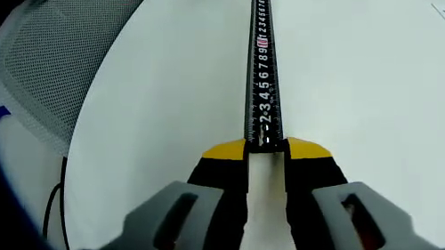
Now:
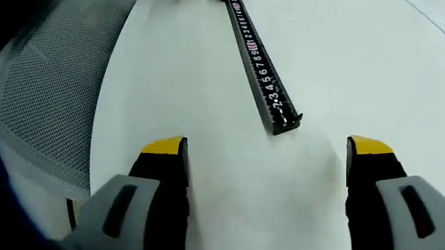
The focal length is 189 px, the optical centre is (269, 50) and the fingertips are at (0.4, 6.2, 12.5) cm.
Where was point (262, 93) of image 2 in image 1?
[252, 101]
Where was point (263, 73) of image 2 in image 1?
[263, 77]
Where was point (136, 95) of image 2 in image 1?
[135, 70]
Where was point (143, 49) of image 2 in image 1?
[157, 24]
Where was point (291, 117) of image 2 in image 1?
[275, 139]
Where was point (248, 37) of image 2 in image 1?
[262, 32]
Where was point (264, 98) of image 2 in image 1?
[253, 107]
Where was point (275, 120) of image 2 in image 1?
[255, 137]
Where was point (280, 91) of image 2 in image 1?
[274, 103]
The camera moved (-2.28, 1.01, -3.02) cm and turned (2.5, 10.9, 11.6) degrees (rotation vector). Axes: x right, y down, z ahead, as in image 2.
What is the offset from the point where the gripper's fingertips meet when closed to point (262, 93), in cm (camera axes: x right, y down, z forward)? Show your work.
In image 1: (252, 101)
Lens distortion: small
Without the rotation = (252, 101) rotated by (-2.5, -10.9, -11.6) degrees = (227, 118)
Shift in x = 227 - 262 = -35 px
Pixels from centre = 227 - 269 = -42 px
Depth = (focal length * move right - pixels from centre * move ahead) / shift = (189 * (-2.28) - (-42) * (-3.02)) / (-35) = (-430.92 - 126.84) / (-35) = -557.76 / (-35) = 15.9 cm
Right of the camera = (x - centre x) * depth / focal length = (262 - 269) * 15.9 / 189 = -0.6 cm
Down from the camera = (y - centre y) * depth / focal length = (93 - 50) * 15.9 / 189 = 3.6 cm
From the fingertips = (right, down, depth) - fingertips = (-0.6, 3.6, 15.9) - (0.4, 6.2, 12.5) = (-1.0, -2.6, 3.4) cm
Is that point where the fingertips would close? no
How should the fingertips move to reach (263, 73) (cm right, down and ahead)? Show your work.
In image 1: (263, 77)
Lens distortion: small
Without the rotation = (263, 77) rotated by (-2.5, -10.9, -11.6) degrees = (233, 91)
Shift in x = 233 - 263 = -30 px
Pixels from centre = 233 - 269 = -36 px
Depth = (focal length * move right - pixels from centre * move ahead) / shift = (189 * (-2.28) - (-36) * (-3.02)) / (-30) = (-430.92 - 108.72) / (-30) = -539.64 / (-30) = 18.0 cm
Right of the camera = (x - centre x) * depth / focal length = (263 - 269) * 18.0 / 189 = -0.6 cm
Down from the camera = (y - centre y) * depth / focal length = (73 - 50) * 18.0 / 189 = 2.2 cm
From the fingertips = (right, down, depth) - fingertips = (-0.6, 2.2, 18.0) - (0.4, 6.2, 12.5) = (-1.0, -4.0, 5.5) cm
Is that point where the fingertips would close? no
